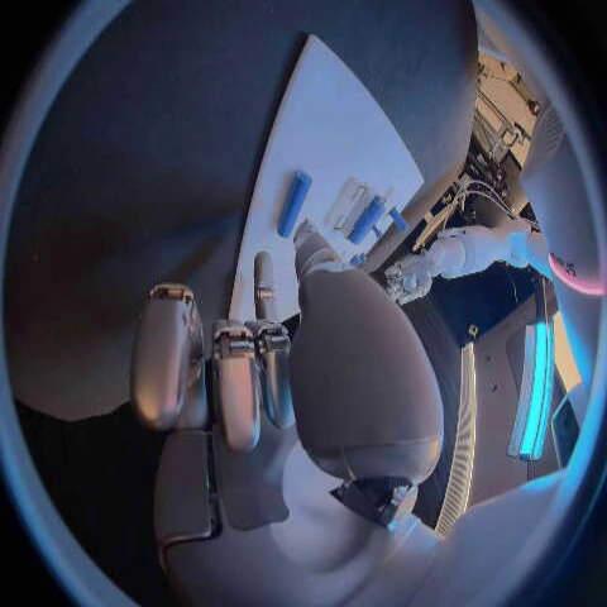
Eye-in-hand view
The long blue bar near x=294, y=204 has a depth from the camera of 13.0 centimeters.
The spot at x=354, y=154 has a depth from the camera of 14.0 centimeters.
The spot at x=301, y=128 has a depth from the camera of 9.5 centimeters.
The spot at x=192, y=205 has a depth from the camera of 9.4 centimeters.
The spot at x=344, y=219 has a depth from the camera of 20.1 centimeters.
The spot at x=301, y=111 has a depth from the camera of 8.5 centimeters.
